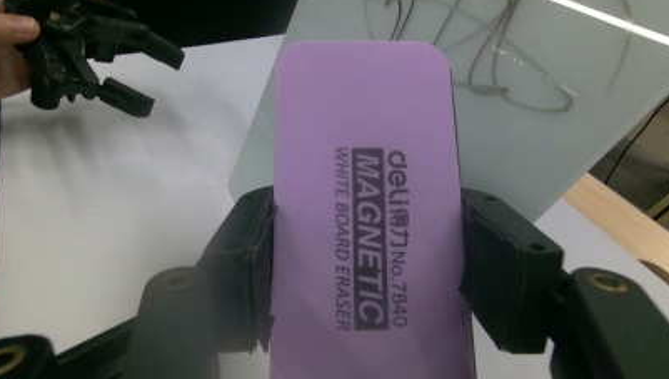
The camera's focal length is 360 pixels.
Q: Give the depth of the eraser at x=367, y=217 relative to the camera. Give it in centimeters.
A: 8.6 centimeters
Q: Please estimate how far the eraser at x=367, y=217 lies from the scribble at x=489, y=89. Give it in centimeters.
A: 10.8 centimeters
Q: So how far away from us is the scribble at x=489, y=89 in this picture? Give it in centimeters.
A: 15.9 centimeters
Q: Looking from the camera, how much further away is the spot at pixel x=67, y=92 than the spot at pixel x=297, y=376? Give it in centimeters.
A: 20.7 centimeters
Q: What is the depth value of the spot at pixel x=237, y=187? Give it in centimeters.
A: 32.9 centimeters
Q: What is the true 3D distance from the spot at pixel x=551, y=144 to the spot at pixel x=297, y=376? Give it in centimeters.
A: 12.7 centimeters
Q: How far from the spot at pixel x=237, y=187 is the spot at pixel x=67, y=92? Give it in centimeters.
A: 15.4 centimeters
